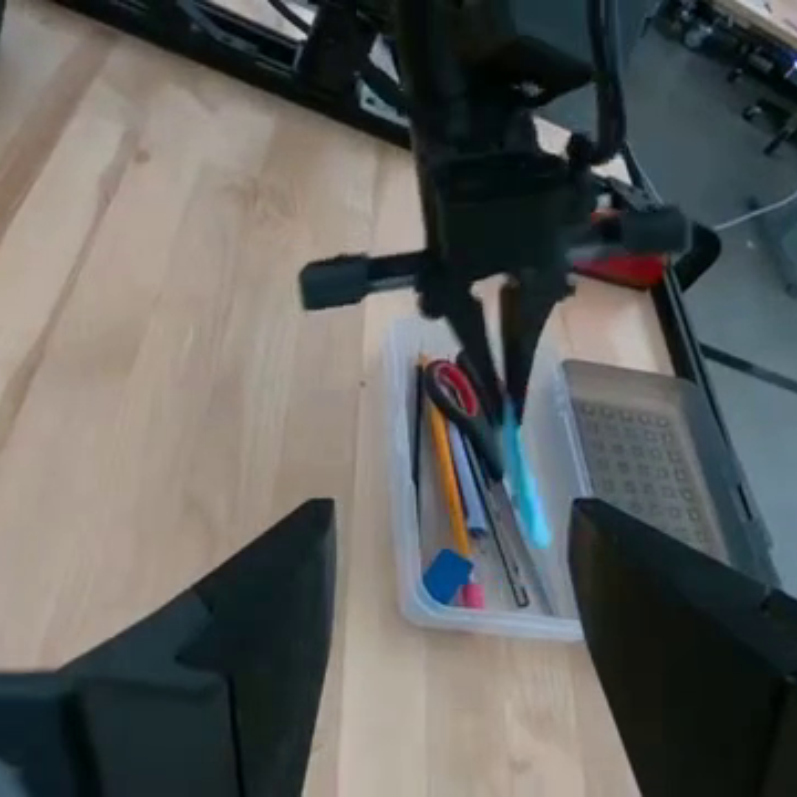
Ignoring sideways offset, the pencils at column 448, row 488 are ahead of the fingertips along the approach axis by 30.0 cm.
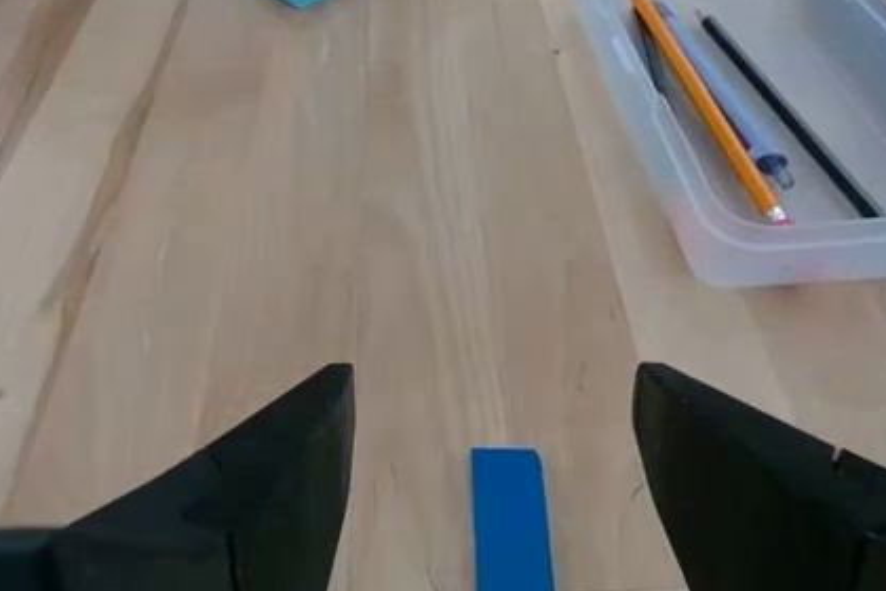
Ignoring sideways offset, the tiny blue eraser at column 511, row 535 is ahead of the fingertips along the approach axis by 5.2 cm.
